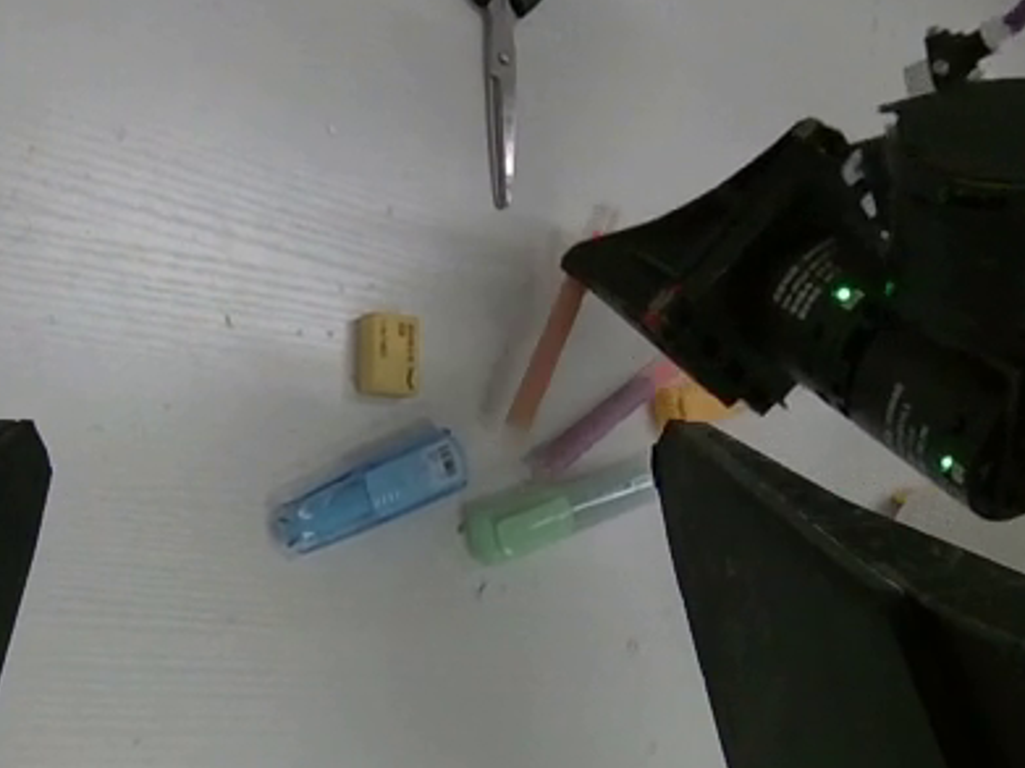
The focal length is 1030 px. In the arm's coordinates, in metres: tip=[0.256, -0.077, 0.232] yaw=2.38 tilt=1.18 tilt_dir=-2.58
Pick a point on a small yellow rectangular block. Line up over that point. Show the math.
Small yellow rectangular block: at (386, 373)
Where the gripper would land: (25, 511)
Gap right in the image ~ 0.132 m
Gap up in the image ~ 0.056 m
Image right, in the arm's axes = (cos(yaw), sin(yaw)) = (cos(2.38), sin(2.38)) = (-0.724, 0.690)
Image up, in the arm's axes = (-sin(yaw), cos(yaw)) = (-0.690, -0.724)
Move = gap right * image right + gap up * image up = 0.132 * (-0.724, 0.690) + 0.056 * (-0.690, -0.724) = (-0.134, 0.051) m
New position = tip + move = (0.256, -0.077) + (-0.134, 0.051) = (0.122, -0.026) m
Length of the move = sqrt((-0.134)**2 + 0.051**2) = 0.143 m
Lined up to begin with (within 0.02 m)? 0.143 >= 0.02, so no
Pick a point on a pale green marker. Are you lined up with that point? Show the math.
Pale green marker: at (520, 522)
Where the gripper would land: (25, 511)
Gap right in the image ~ 0.195 m
Gap up in the image ~ -0.002 m
Image right, in the arm's axes = (cos(yaw), sin(yaw)) = (cos(2.38), sin(2.38)) = (-0.724, 0.690)
Image up, in the arm's axes = (-sin(yaw), cos(yaw)) = (-0.690, -0.724)
Move = gap right * image right + gap up * image up = 0.195 * (-0.724, 0.690) + (-0.002) * (-0.690, -0.724) = (-0.140, 0.136) m
New position = tip + move = (0.256, -0.077) + (-0.140, 0.136) = (0.116, 0.059) m
Length of the move = sqrt((-0.140)**2 + 0.136**2) = 0.195 m
Lined up (within 0.02 m)? 0.195 >= 0.02, so no
